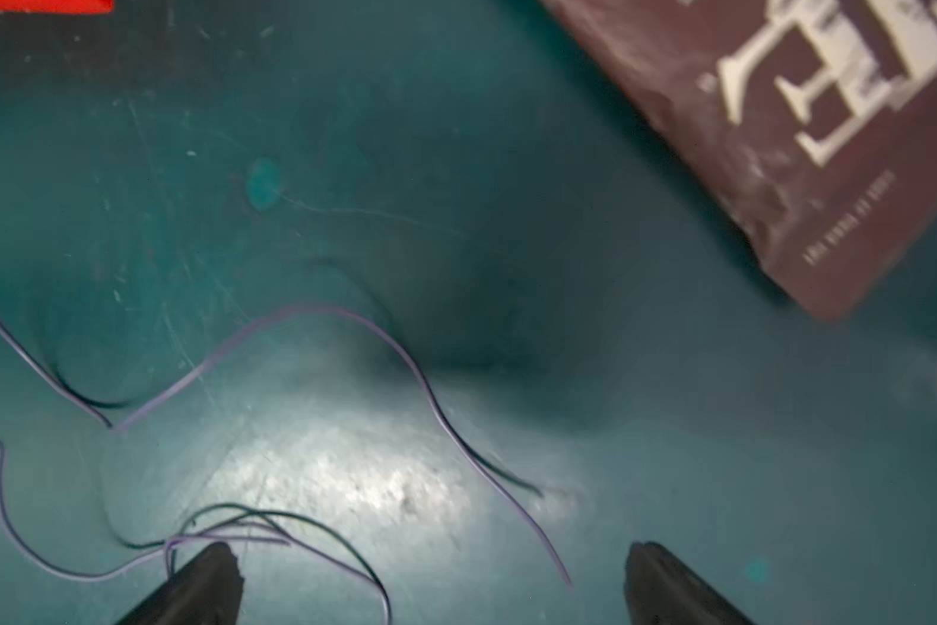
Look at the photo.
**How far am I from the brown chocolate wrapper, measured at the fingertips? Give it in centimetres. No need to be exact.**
15 centimeters

